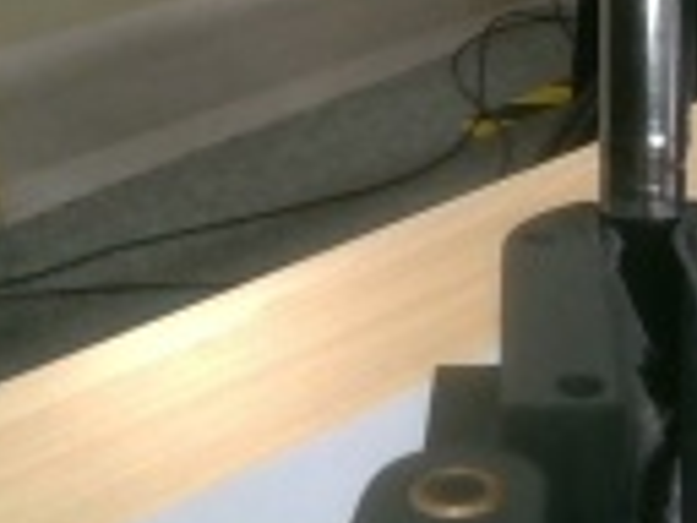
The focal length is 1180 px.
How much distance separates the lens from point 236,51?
195.2 cm

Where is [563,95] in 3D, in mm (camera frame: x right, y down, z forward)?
(347, -267, 1862)

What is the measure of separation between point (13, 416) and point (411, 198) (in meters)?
1.26

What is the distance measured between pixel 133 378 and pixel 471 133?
139.6 centimetres

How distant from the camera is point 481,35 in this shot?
6.612ft

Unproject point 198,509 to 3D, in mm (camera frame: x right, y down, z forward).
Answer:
(-42, 71, 352)

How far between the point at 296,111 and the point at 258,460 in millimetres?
1467

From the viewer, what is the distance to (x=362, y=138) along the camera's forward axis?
176.6 centimetres

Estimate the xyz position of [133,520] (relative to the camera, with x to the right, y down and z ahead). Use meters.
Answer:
(-0.065, 0.080, 0.380)

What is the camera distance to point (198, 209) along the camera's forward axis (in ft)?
5.36

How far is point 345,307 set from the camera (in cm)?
45.4

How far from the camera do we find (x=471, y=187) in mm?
1675

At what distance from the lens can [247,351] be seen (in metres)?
0.44

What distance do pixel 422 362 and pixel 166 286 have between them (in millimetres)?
1114

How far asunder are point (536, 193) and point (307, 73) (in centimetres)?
143.0

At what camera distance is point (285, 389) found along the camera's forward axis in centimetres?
42.0

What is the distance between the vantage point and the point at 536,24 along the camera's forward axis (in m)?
2.06
